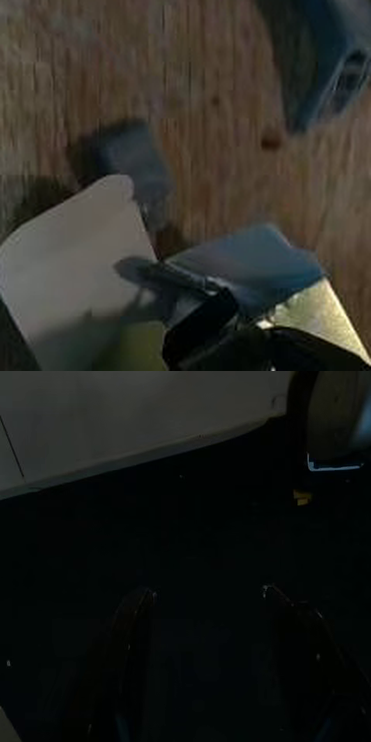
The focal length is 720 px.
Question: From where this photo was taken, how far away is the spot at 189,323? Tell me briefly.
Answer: About 0.11 metres.

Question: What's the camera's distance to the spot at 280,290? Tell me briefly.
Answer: Roughly 0.12 metres from the viewpoint.

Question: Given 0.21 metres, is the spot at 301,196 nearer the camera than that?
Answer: Yes

